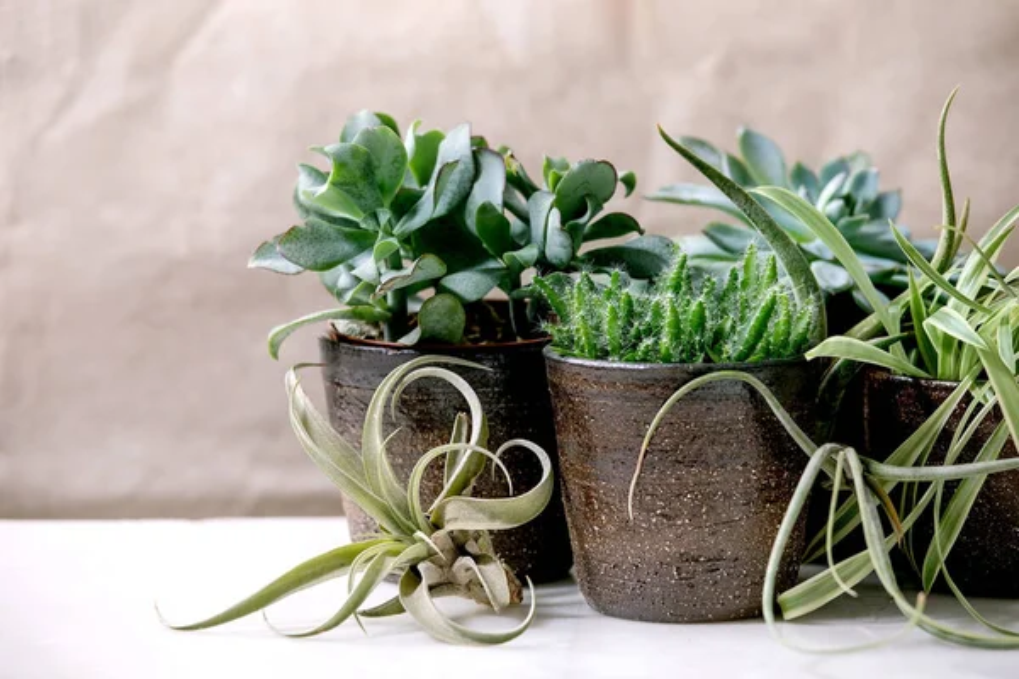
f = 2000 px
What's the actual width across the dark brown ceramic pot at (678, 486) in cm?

12

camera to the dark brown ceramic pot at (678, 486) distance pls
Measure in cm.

91

